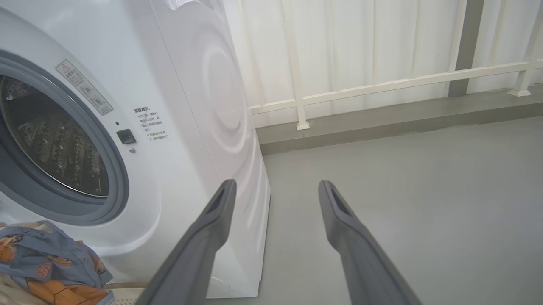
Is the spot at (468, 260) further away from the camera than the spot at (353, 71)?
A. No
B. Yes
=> A. No
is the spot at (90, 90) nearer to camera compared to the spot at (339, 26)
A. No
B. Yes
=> B. Yes
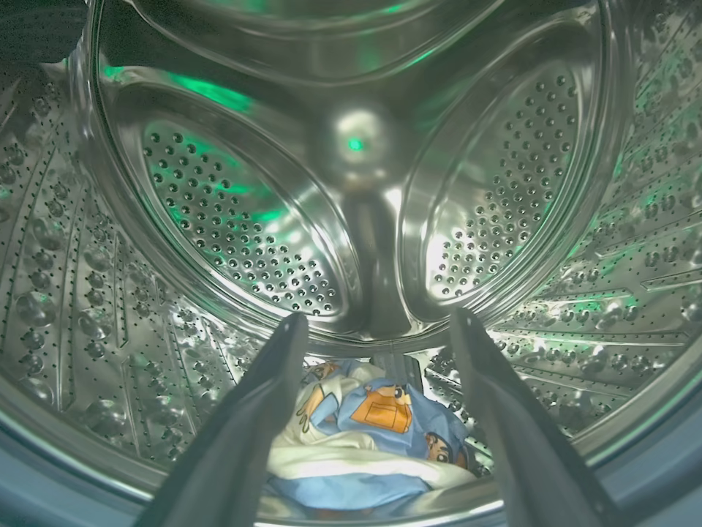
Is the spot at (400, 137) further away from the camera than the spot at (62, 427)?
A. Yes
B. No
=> A. Yes
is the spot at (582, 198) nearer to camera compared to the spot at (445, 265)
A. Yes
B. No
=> A. Yes
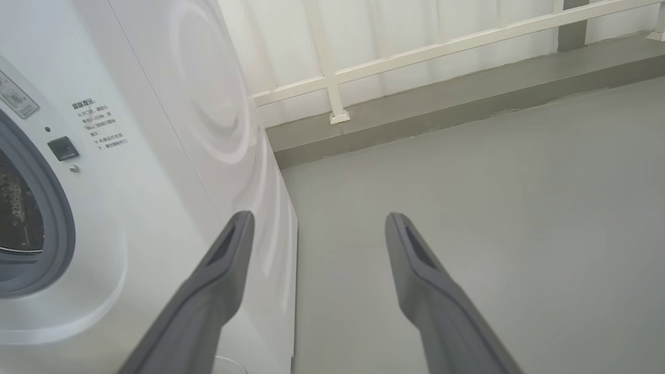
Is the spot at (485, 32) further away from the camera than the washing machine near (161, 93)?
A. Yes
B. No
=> A. Yes
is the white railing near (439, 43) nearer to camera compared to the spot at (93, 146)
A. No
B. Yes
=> A. No
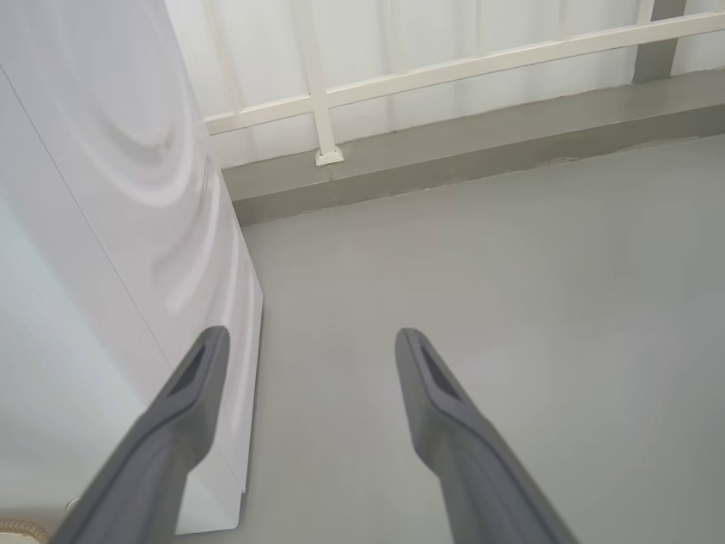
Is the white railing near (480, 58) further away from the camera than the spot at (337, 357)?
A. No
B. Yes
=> B. Yes
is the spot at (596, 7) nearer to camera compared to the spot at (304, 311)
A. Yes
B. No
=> B. No
